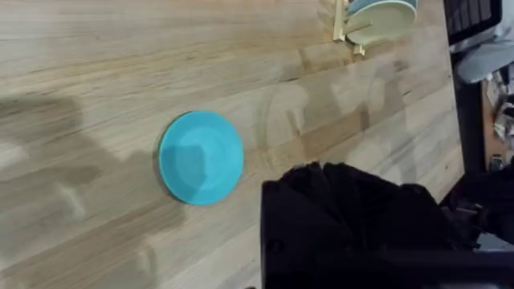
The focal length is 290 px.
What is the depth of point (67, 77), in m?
0.28
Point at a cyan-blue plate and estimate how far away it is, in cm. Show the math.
Position in the image: (201, 147)
Endpoints: (201, 111), (201, 204)
Size in pixels = 204 − 111 = 93 px
Real size ≈ 11.4 cm
Distance from the camera = focal length × real size / size in pixels = 290 × 11.4 / 93 = 35.5 cm
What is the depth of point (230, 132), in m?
0.39
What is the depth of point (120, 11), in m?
0.31
